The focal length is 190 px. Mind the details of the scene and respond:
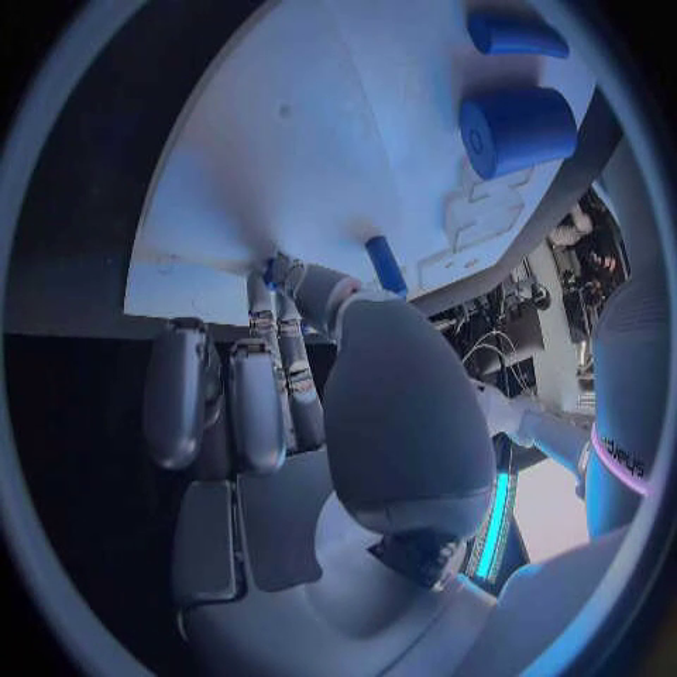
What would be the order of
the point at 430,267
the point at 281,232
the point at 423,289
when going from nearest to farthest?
1. the point at 281,232
2. the point at 430,267
3. the point at 423,289

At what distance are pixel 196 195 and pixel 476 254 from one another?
0.29 metres

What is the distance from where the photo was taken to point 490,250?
20.7 centimetres

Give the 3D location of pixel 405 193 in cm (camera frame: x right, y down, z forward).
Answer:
(4.7, -7.6, 10.5)

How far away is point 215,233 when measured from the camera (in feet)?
0.30

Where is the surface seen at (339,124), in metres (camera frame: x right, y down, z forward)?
(0.002, -0.073, 0.061)

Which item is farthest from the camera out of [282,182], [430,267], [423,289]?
[423,289]

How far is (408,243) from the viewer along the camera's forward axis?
161 millimetres

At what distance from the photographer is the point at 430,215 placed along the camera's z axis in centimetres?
12.8

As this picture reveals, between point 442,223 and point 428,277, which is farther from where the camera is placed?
point 428,277

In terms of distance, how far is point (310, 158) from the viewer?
7.3 cm

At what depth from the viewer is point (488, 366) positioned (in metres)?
1.28

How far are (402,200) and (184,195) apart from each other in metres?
0.13

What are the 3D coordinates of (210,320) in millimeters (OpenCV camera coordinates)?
(-144, -17, 194)

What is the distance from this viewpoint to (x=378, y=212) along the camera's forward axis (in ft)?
0.39

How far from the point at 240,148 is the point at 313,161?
34mm

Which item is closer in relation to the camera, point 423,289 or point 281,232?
point 281,232

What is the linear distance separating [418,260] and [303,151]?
0.17m

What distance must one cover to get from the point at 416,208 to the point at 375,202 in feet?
0.12

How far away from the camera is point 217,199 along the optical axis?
75mm

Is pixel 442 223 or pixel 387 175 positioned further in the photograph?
pixel 442 223

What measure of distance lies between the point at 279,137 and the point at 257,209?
1.46 inches

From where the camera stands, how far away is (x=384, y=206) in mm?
114
